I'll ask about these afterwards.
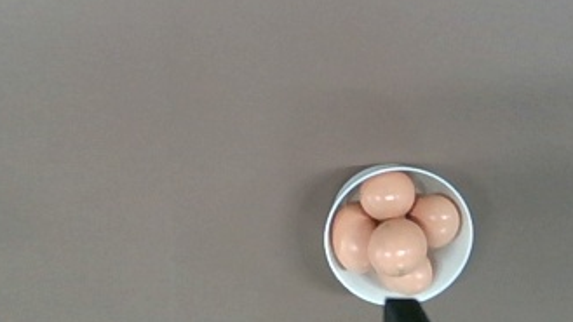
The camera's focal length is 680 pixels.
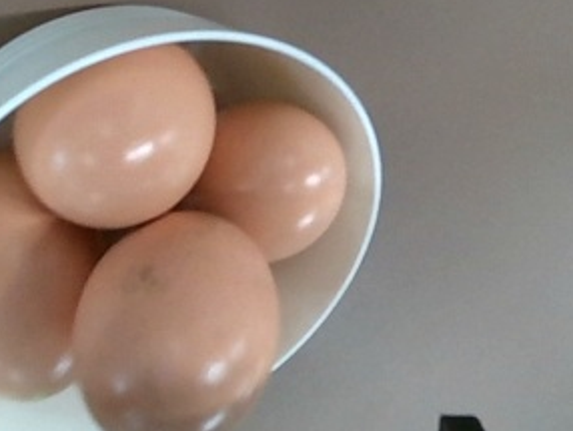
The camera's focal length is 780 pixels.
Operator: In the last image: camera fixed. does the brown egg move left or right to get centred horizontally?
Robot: right
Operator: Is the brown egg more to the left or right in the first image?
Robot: right
